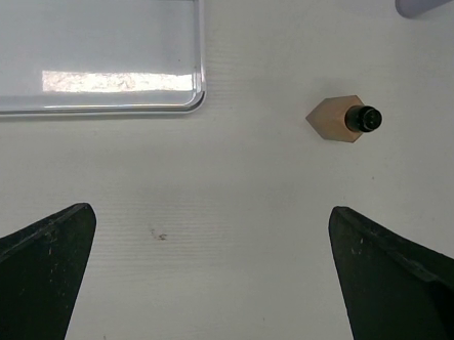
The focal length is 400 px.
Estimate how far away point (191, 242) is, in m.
0.405
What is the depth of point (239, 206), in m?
0.410
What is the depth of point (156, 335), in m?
0.410
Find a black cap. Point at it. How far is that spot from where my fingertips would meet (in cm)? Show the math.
Where the fingertips would meet: at (211, 212), depth ≈ 14.9 cm
Black cap: at (369, 119), depth ≈ 32.5 cm
Ahead = object depth − fingertip depth = 32.5 − 14.9 = 17.6 cm
Right of the fingertips ≈ 12.1 cm
Down from the fingertips ≈ -5.5 cm
Distance = √(ahead² + right² + down²) = √(17.6² + 12.1² + (-5.5)²) = 22.1 cm
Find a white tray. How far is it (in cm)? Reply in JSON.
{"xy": [56, 103], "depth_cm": 36.3}
